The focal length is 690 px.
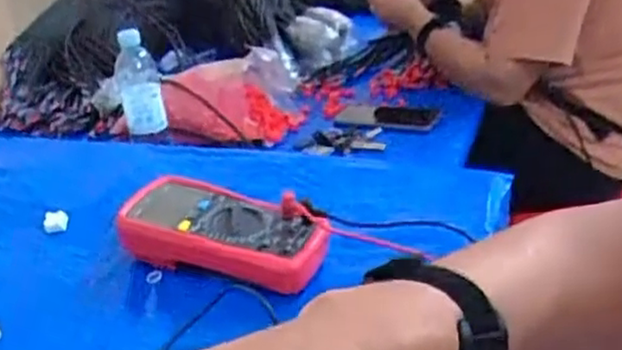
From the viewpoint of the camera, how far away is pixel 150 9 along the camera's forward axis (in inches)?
59.53

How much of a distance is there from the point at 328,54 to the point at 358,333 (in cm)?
121.1

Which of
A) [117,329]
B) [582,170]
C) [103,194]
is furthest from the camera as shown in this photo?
[582,170]

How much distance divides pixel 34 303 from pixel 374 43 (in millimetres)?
999

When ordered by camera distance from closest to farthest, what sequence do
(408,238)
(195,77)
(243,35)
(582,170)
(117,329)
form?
(117,329), (408,238), (195,77), (582,170), (243,35)

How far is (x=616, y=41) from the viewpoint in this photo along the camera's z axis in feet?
3.898

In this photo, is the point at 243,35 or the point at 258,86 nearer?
the point at 258,86

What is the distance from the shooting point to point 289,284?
54.7 cm

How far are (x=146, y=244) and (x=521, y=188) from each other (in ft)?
2.981

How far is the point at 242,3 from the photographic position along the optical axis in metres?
1.480

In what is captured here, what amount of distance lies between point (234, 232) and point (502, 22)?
2.624ft

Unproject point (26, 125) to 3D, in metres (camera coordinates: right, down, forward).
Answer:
(-0.545, -0.096, 1.282)

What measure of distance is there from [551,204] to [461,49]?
335 mm

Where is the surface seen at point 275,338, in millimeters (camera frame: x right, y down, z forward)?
(-15, 69, 286)

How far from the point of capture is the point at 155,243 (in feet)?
1.869

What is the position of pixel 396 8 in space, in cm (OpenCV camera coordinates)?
(15.6, -31.2, 136.2)

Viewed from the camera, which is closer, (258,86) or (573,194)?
(258,86)

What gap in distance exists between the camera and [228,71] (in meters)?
1.126

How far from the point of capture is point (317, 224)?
22.03 inches

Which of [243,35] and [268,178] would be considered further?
[243,35]

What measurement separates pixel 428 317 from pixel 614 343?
6.19 inches

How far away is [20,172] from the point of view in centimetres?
78.5

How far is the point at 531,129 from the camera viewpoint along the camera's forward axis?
4.241 feet
